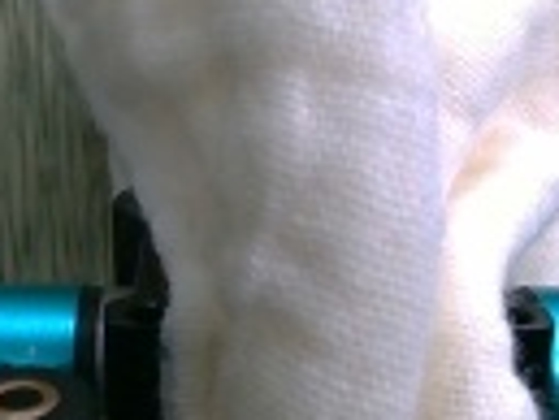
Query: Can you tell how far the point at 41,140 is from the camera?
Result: About 19.6 centimeters.
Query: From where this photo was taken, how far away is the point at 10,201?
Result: 18.9 centimeters, roughly.
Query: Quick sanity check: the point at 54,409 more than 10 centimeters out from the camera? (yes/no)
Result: No.
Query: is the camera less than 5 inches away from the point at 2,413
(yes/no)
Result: Yes.
